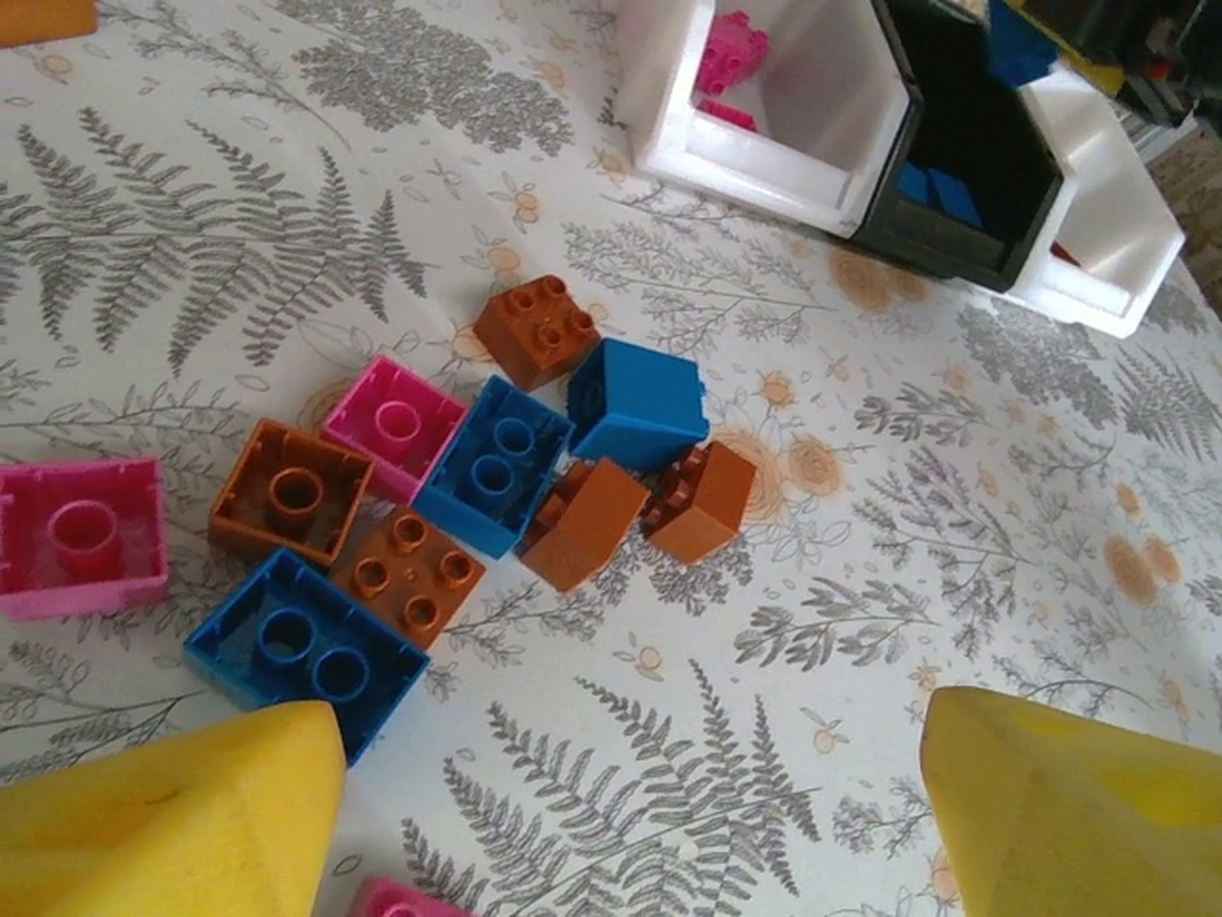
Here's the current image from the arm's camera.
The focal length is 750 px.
Which would the camera see as farther away: the orange brick near 531,325 or the pink brick near 83,524?

the orange brick

How wide is the orange brick near 531,325, for grasping purposes?

1.4 in

What's the range from the camera to the blue brick near 291,639?

7.4 in

